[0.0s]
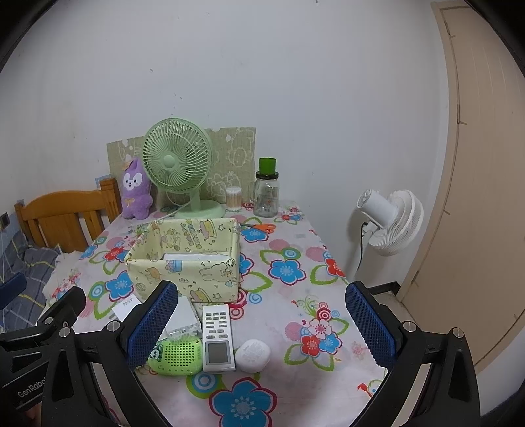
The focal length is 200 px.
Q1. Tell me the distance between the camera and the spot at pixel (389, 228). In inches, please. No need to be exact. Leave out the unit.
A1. 26

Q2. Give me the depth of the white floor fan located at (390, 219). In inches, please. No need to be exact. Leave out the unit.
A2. 26

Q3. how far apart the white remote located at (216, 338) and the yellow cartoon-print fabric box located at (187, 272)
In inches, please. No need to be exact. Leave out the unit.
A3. 4

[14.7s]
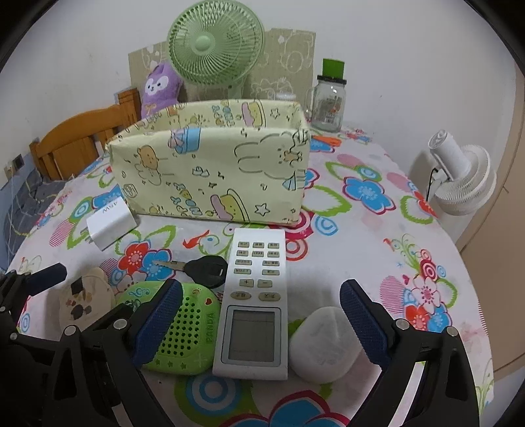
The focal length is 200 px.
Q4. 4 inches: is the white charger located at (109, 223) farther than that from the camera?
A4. yes

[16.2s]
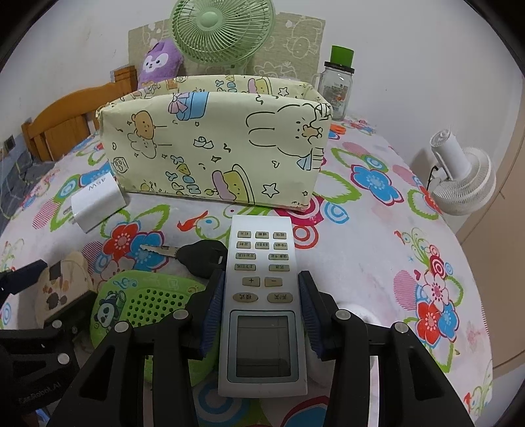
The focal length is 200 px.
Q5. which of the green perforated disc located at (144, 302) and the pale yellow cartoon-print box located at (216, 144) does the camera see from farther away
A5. pale yellow cartoon-print box

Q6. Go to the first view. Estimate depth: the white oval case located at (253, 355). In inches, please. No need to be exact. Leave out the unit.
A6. 9

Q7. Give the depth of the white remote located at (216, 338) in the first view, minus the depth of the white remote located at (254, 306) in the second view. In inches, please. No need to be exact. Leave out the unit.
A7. 5

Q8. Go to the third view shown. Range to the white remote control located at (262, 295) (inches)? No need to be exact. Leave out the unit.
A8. 4

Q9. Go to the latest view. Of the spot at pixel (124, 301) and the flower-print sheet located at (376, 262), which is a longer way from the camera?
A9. flower-print sheet located at (376, 262)

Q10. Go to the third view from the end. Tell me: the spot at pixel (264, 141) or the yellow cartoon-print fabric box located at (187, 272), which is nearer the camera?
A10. yellow cartoon-print fabric box located at (187, 272)

